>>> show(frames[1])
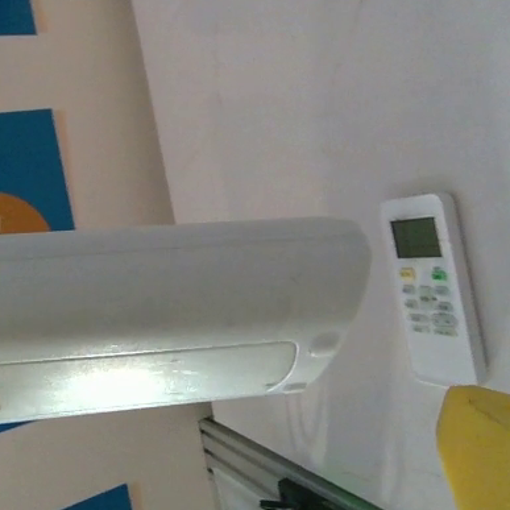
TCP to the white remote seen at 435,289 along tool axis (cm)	21
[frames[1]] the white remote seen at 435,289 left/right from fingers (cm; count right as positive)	15
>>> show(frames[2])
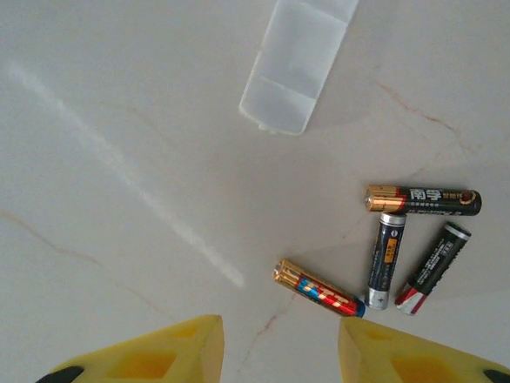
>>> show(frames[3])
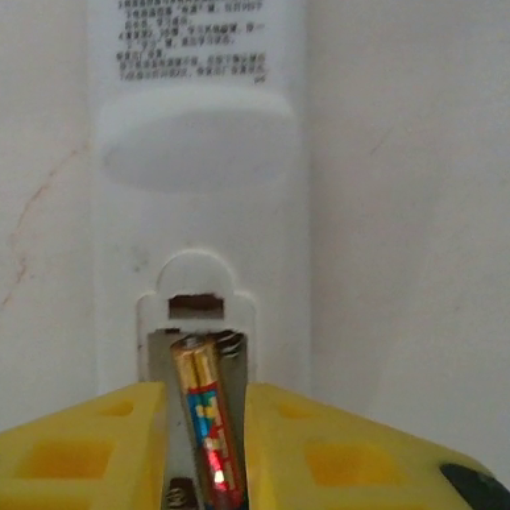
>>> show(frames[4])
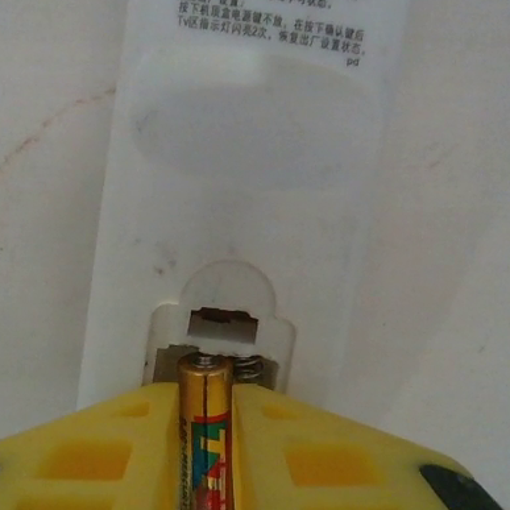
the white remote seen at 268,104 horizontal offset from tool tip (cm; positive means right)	1
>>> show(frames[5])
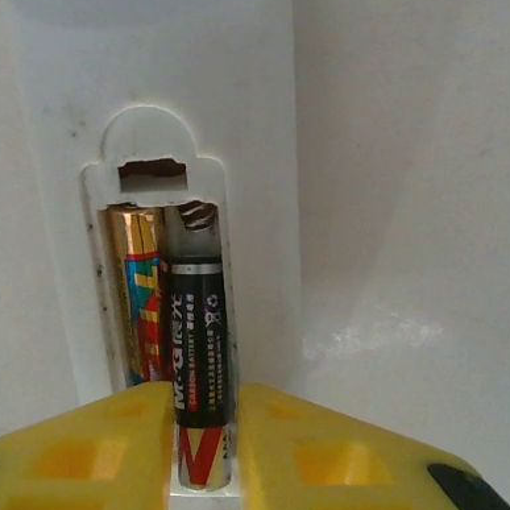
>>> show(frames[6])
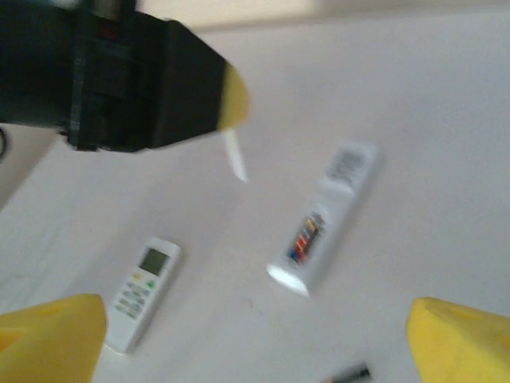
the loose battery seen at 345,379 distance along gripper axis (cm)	11
